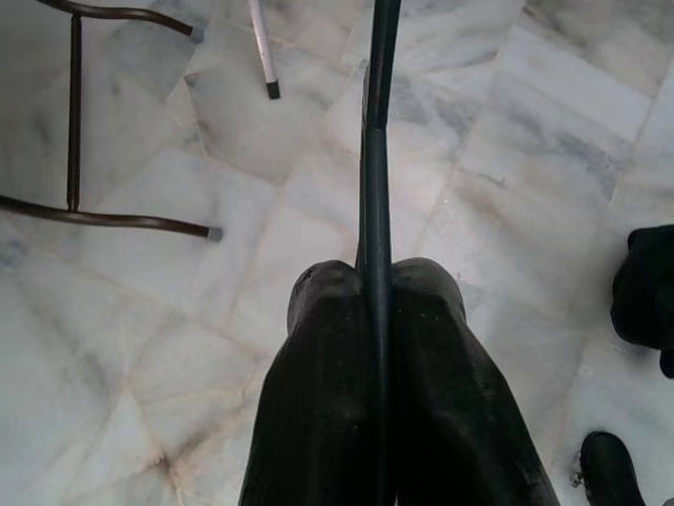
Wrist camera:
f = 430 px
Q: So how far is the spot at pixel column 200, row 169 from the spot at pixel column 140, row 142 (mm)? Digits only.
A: 144
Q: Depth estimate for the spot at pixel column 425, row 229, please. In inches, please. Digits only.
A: 30.4
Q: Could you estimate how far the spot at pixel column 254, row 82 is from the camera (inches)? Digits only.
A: 34.9
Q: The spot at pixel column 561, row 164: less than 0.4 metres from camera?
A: no
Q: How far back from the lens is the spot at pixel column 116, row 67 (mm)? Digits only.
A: 911
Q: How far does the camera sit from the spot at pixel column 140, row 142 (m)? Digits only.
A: 0.859
